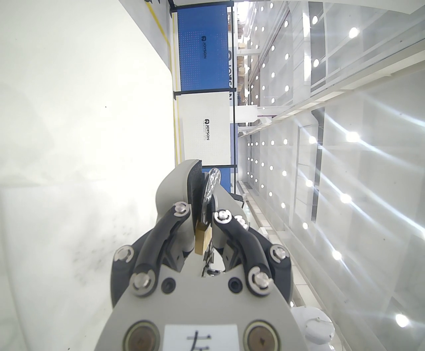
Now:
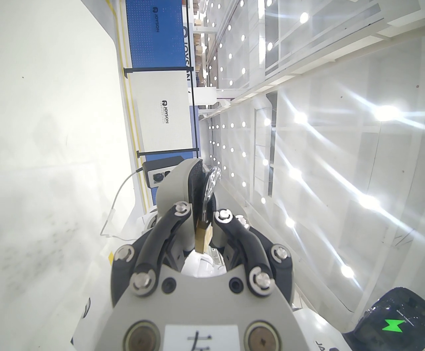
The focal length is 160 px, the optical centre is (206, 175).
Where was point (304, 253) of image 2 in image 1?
[351, 293]
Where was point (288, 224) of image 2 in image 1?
[334, 256]
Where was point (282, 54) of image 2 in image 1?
[330, 69]
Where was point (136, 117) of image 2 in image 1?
[181, 134]
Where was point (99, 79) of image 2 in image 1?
[158, 106]
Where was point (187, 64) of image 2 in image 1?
[230, 85]
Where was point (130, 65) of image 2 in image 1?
[179, 89]
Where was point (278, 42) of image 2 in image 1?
[325, 58]
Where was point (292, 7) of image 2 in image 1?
[340, 24]
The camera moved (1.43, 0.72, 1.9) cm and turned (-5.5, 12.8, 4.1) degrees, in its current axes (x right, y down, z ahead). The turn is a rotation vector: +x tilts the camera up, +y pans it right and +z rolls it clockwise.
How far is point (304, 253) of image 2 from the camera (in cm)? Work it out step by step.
In image 1: (351, 293)
Lens distortion: too large to triangulate
Depth by eye ≈ 404.8 cm
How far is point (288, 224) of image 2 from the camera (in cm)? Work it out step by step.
In image 1: (334, 256)
Lens distortion: too large to triangulate
Depth by eye ≈ 445.4 cm
